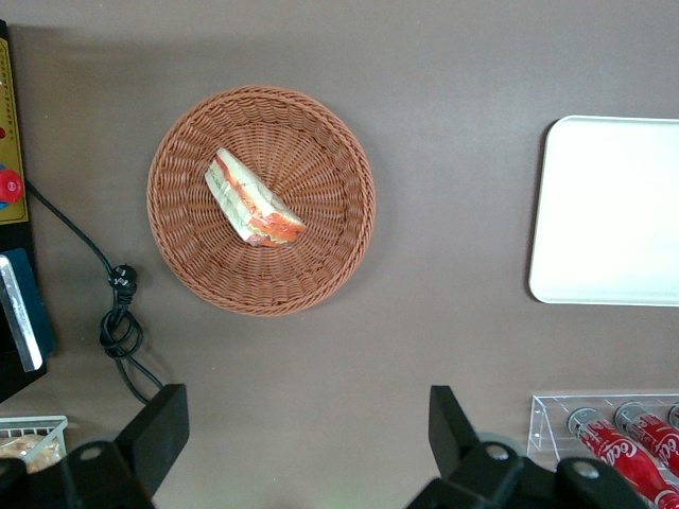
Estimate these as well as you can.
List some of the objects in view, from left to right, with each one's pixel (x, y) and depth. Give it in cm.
white plastic basket: [49, 427], 62.6 cm
packaged bread: [51, 452], 60.9 cm
wrapped sandwich: [257, 214], 45.7 cm
round wicker basket: [299, 148], 55.1 cm
clear plastic bin: [550, 441], 65.3 cm
red coca-cola bottle: [591, 427], 61.4 cm
white rectangular tray: [607, 232], 59.0 cm
red coca-cola bottle: [660, 439], 57.9 cm

